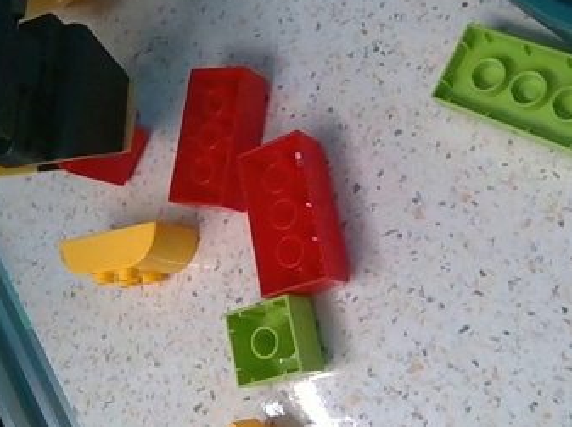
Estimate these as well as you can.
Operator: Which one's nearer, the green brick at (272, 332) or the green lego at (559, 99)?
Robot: the green lego
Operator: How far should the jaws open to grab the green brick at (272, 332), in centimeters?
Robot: about 3.5 centimeters
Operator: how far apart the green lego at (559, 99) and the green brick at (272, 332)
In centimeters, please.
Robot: about 13.9 centimeters
